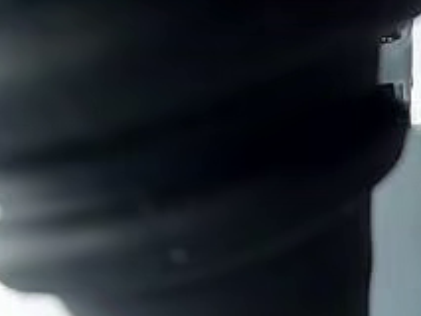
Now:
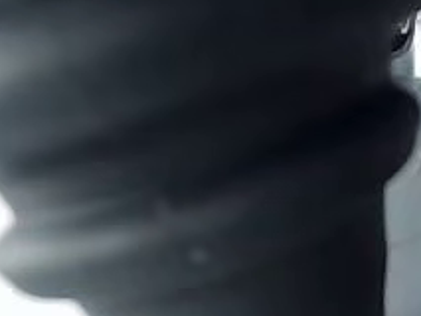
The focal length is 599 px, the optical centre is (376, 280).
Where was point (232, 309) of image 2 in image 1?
on the gripper
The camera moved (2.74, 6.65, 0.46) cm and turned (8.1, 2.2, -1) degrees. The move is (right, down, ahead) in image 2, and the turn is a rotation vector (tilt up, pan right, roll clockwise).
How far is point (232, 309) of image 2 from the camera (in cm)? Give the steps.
Same point in image 1: it moves with the camera, so can't triangulate
Depth by eye ≈ 5.7 cm
